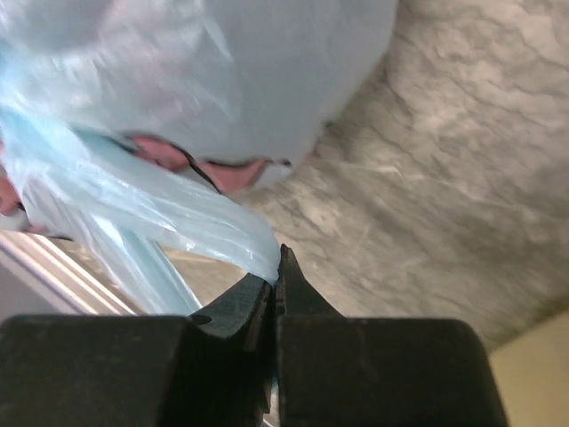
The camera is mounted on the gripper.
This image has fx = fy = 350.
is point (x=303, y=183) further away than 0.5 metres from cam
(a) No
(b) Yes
a
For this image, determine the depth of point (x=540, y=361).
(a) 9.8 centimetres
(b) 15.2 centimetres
b
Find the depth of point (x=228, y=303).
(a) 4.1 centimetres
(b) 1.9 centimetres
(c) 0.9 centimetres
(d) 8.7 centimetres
d
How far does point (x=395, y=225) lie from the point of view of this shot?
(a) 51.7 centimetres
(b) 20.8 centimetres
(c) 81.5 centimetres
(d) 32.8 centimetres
b
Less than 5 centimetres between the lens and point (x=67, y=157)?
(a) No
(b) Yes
a
